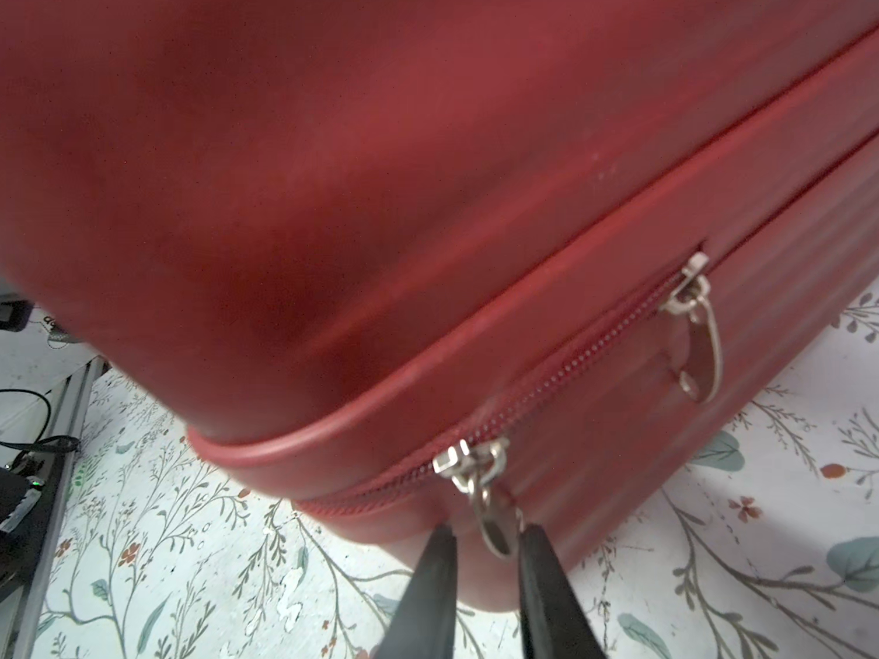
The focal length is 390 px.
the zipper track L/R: left
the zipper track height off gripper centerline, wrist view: 0.029 metres up
